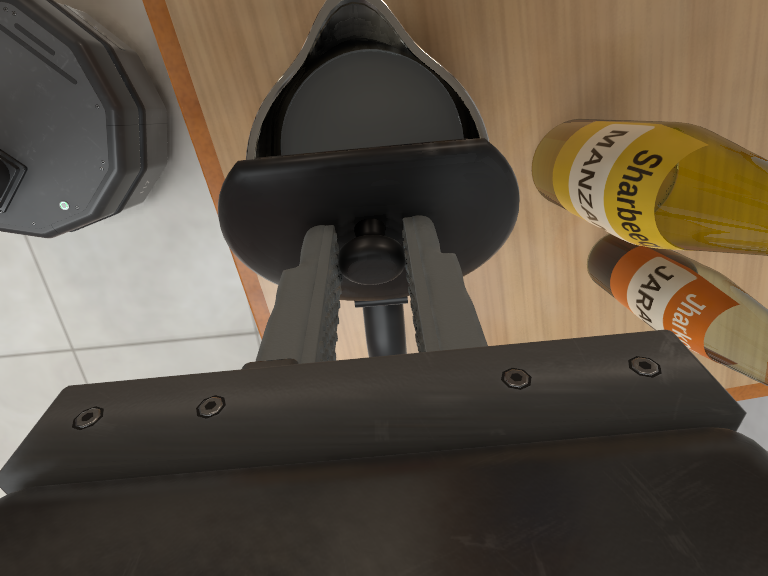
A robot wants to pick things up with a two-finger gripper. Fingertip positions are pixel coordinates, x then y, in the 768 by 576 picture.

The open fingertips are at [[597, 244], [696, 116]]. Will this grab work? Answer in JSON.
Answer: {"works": true}

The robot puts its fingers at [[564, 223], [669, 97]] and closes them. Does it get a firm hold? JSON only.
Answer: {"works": false, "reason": "slips"}

